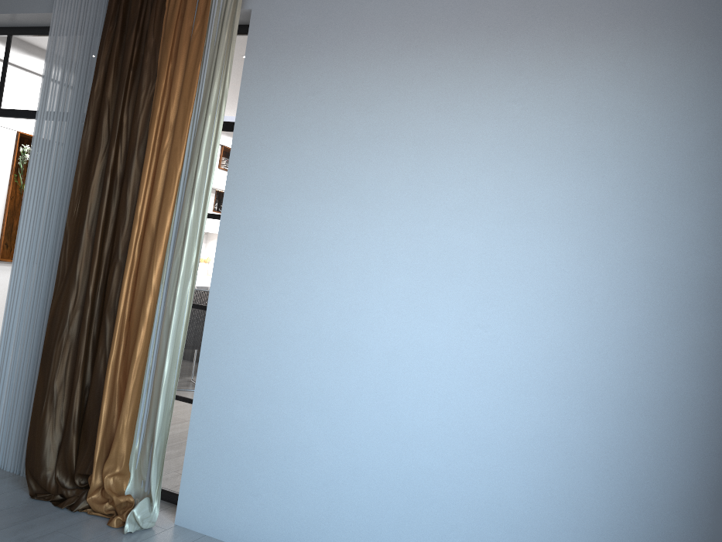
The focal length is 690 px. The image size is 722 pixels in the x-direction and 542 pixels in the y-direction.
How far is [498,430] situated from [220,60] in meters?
2.28

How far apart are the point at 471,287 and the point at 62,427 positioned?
7.60 ft

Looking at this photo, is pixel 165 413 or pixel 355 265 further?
pixel 165 413

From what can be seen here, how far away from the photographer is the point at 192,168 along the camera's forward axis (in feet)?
11.6

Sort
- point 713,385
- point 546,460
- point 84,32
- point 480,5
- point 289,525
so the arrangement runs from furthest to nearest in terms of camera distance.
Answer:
point 84,32
point 289,525
point 480,5
point 546,460
point 713,385

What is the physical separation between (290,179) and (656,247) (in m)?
1.71

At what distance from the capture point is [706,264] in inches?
105

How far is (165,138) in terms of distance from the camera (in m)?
3.61

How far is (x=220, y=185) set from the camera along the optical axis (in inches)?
151

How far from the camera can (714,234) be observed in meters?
2.67

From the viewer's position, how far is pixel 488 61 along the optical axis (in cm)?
305

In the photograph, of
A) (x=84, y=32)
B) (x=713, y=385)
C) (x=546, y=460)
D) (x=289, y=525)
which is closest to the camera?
(x=713, y=385)

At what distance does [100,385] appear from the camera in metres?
3.65

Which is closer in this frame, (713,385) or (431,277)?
(713,385)

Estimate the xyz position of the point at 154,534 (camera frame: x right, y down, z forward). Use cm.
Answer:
(-102, 130, 341)

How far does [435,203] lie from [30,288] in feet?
8.05

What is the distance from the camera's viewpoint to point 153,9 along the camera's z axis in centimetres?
368

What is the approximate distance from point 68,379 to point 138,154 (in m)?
1.27

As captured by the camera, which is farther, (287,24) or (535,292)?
(287,24)

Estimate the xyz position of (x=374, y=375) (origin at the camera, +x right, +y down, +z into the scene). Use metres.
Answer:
(0.06, 0.48, 3.18)

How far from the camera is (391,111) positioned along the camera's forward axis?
3.22 metres

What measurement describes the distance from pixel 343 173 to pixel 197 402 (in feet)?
4.59

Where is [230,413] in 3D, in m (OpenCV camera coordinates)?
(-0.65, 0.72, 3.47)
